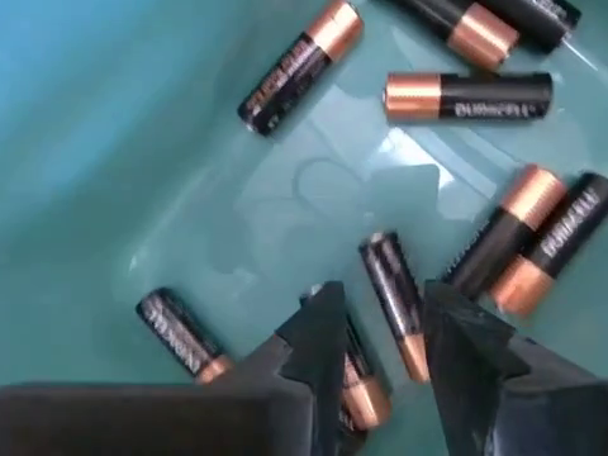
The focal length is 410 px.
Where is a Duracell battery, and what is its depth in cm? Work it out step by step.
Position in the image: (327, 39)
Endpoints: (285, 52), (314, 80)
Size in pixels = sqrt((314 - 285)**2 + (80 - 52)**2) = 40 px
Physical size ~ 1.3 cm
Depth = focal length * physical size / size in pixels = 410 * 1.3 / 40 = 13.3 cm
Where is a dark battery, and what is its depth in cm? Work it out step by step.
Position in the image: (426, 95)
Endpoints: (383, 96), (551, 96)
Size in pixels = 551 - 383 = 168 px
Physical size ~ 4.9 cm
Depth = focal length * physical size / size in pixels = 410 * 4.9 / 168 = 12.0 cm
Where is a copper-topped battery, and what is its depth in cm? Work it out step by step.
Position in the image: (507, 233)
Endpoints: (488, 220), (523, 247)
Size in pixels = sqrt((523 - 488)**2 + (247 - 220)**2) = 44 px
Physical size ~ 1.3 cm
Depth = focal length * physical size / size in pixels = 410 * 1.3 / 44 = 12.1 cm
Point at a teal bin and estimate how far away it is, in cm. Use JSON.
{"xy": [113, 194], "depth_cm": 13.0}
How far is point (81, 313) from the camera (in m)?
0.136
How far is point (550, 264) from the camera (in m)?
0.122
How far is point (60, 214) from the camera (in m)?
0.118
